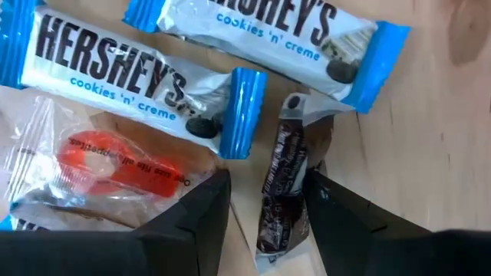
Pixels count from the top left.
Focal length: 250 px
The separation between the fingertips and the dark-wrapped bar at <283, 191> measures 1.7 cm.
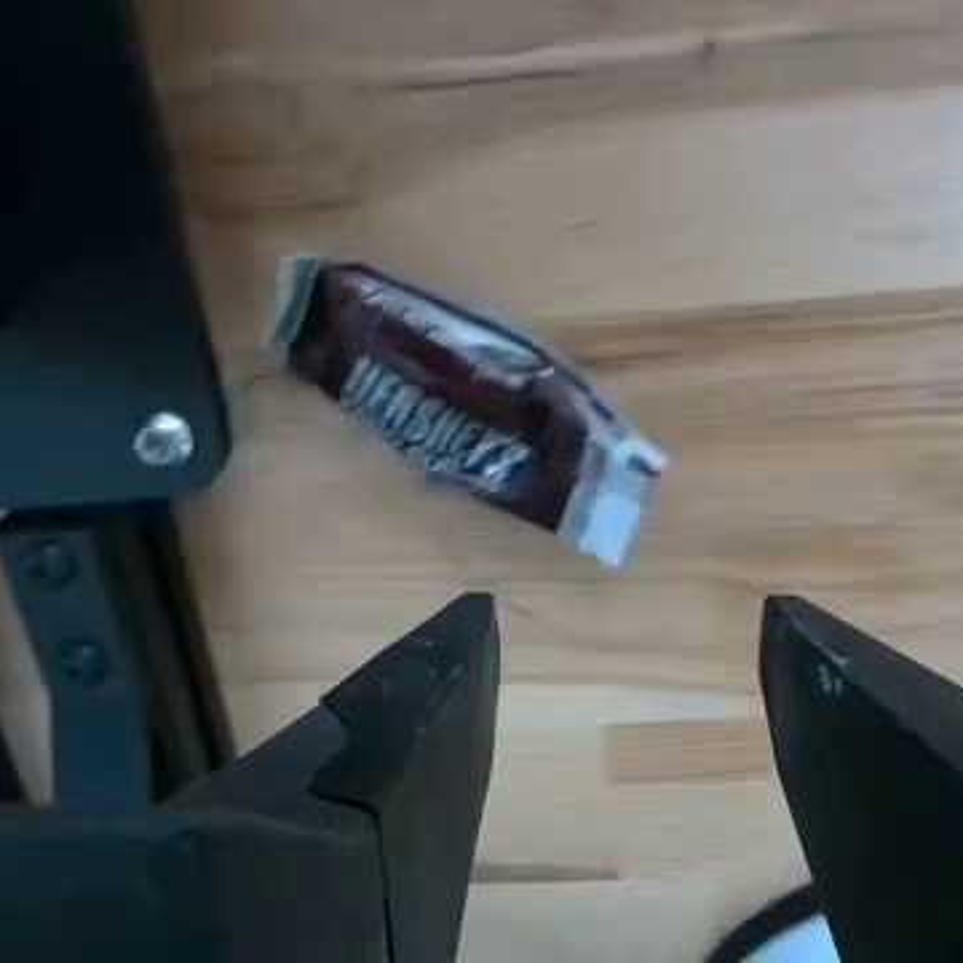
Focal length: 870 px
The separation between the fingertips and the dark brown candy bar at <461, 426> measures 5.8 cm.
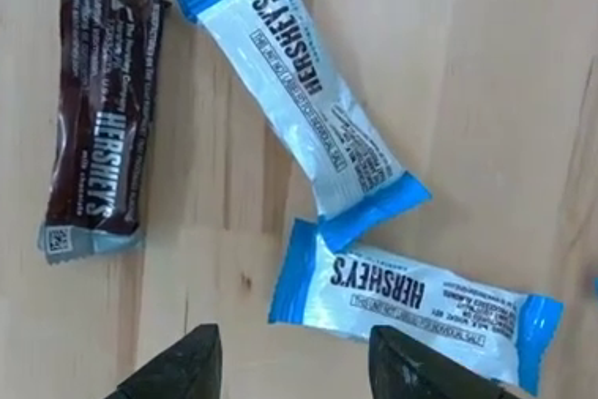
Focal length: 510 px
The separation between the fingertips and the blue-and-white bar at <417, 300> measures 6.2 cm.
